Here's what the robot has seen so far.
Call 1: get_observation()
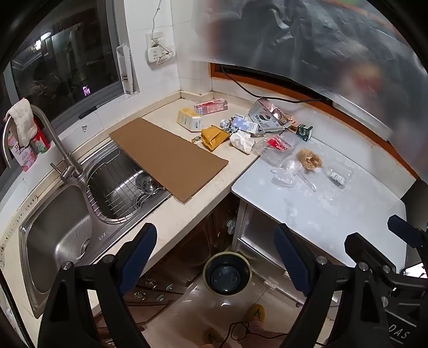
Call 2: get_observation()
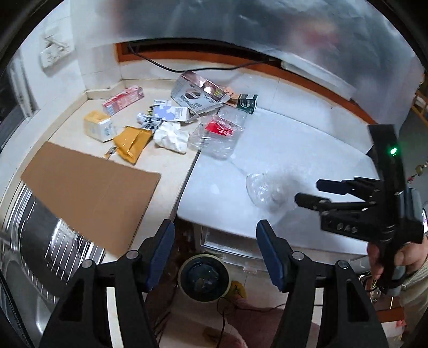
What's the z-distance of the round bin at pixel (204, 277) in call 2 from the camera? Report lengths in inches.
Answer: From the lens, the round bin at pixel (204, 277) in call 2 is about 29.6 inches away.
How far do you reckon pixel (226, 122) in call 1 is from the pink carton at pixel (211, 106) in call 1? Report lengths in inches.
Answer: The straight-line distance between pixel (226, 122) in call 1 and the pink carton at pixel (211, 106) in call 1 is 5.8 inches.
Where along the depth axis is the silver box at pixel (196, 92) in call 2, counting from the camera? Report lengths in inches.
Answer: The camera sees the silver box at pixel (196, 92) in call 2 at a depth of 16.2 inches.
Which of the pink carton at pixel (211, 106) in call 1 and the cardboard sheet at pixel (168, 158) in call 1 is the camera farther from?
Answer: For the pink carton at pixel (211, 106) in call 1 versus the cardboard sheet at pixel (168, 158) in call 1, the deeper object is the pink carton.
